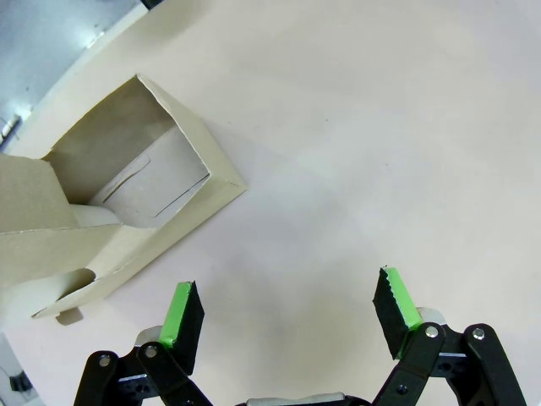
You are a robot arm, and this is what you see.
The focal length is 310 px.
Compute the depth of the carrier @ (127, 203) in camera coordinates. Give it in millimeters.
260
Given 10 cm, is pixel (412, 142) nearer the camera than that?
nope
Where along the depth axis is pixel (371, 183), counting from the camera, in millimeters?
234
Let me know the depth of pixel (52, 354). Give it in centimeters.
26.6
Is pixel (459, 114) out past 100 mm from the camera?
yep
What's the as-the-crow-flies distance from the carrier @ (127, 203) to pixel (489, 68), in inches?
14.6
